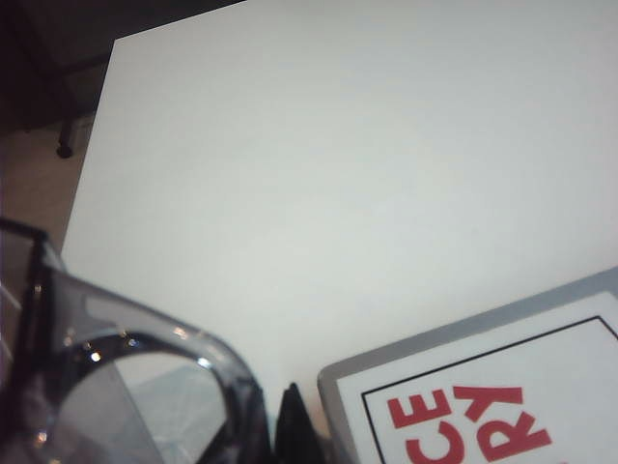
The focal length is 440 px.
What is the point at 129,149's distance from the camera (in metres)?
0.345

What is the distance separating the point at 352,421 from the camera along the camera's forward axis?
0.127m

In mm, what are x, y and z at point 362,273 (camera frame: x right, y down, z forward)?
(21, 19, 196)

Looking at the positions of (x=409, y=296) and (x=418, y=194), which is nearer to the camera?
(x=409, y=296)

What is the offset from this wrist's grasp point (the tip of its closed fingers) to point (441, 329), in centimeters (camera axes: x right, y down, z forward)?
(5.0, -0.5, 4.8)

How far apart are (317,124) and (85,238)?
0.167 metres

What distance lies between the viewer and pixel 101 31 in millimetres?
2097

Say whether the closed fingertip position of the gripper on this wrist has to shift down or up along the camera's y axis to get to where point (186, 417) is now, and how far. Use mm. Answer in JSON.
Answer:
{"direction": "down", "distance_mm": 31}

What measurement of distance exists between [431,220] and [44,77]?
2.481m

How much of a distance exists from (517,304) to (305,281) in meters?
0.089

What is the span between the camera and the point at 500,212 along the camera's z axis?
206mm

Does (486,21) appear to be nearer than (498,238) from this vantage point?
No

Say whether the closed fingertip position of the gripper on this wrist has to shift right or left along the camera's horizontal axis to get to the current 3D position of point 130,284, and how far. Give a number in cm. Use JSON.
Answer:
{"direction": "left", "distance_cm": 8.4}

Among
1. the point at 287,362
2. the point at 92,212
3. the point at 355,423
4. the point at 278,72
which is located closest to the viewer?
the point at 355,423

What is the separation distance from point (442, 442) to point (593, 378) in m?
0.046

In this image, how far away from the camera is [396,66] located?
35.4 cm

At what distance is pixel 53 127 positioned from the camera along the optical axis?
7.539 feet

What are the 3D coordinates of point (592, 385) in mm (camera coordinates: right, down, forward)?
(76, 42, 120)

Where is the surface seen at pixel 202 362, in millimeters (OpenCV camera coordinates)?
(-45, 53, 178)

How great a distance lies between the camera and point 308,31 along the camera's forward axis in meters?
0.469

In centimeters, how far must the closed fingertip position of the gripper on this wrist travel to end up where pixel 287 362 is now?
7.5

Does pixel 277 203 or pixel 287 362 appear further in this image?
pixel 277 203

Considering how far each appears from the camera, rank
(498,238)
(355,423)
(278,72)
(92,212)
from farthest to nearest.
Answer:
(278,72)
(92,212)
(498,238)
(355,423)

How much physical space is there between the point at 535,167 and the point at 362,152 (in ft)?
0.315

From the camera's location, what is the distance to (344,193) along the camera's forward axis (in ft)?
0.793

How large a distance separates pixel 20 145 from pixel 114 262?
2.481m

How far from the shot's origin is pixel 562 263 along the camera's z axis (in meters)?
0.176
